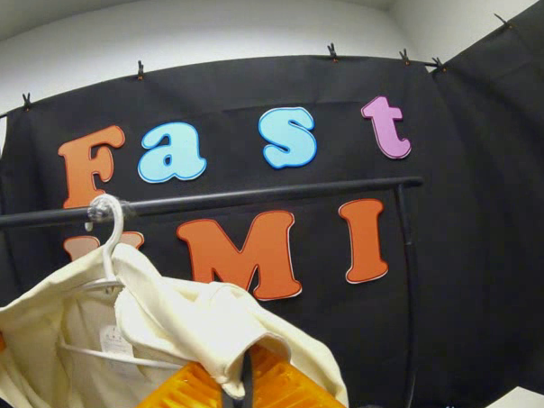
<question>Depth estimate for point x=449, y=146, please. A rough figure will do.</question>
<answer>Approximately 981 mm.</answer>
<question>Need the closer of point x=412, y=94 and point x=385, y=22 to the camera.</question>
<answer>Point x=412, y=94.</answer>
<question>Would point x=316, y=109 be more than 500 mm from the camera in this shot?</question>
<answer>Yep.</answer>
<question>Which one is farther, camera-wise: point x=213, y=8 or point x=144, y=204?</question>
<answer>Point x=213, y=8.</answer>
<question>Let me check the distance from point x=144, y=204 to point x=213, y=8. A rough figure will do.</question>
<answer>Approximately 1599 mm.</answer>
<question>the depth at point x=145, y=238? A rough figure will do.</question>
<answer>Approximately 876 mm.</answer>
